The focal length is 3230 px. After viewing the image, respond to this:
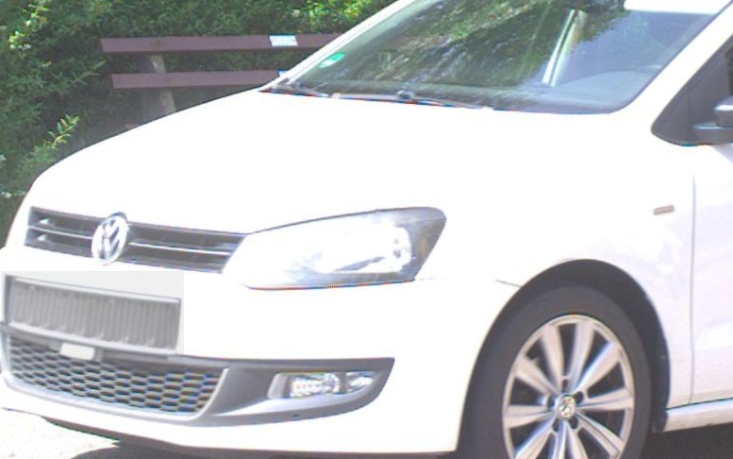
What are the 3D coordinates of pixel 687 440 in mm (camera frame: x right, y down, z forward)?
(781, 509, 7885)

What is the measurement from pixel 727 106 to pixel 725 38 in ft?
5.72

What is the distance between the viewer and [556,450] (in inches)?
305

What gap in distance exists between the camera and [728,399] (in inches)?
313

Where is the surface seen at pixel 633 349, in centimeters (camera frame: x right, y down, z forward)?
(64, 29, 774)

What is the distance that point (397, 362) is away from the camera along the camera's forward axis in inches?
305

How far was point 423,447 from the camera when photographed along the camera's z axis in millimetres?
7755

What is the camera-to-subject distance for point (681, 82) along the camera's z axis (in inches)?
393

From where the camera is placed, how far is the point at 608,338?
7.74 meters

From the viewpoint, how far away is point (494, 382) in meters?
7.79

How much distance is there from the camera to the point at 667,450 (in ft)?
25.6

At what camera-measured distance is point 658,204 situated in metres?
7.89

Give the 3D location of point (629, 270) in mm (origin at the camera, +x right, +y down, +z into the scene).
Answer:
(635, 98, 7803)
